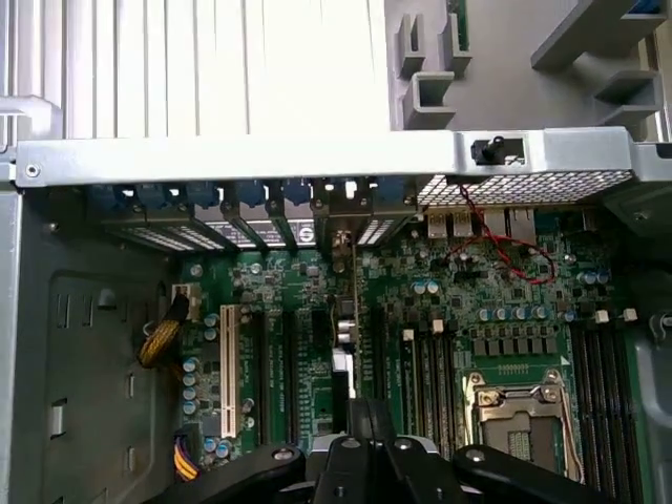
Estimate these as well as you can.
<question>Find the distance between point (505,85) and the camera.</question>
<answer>Roughly 32.8 cm.</answer>
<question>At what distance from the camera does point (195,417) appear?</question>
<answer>Roughly 27.9 cm.</answer>
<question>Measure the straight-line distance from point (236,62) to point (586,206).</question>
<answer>Roughly 28.4 cm.</answer>
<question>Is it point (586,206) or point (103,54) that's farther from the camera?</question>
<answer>Point (103,54).</answer>
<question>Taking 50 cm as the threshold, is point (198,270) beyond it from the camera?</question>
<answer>No.</answer>
